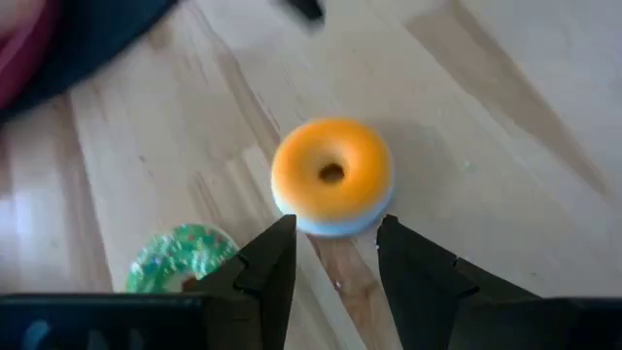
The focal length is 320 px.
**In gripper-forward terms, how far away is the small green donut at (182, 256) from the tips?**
~0.5 centimetres

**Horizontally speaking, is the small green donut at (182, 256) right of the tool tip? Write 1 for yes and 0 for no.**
0

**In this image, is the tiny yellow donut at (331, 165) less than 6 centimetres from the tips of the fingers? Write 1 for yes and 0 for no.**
1

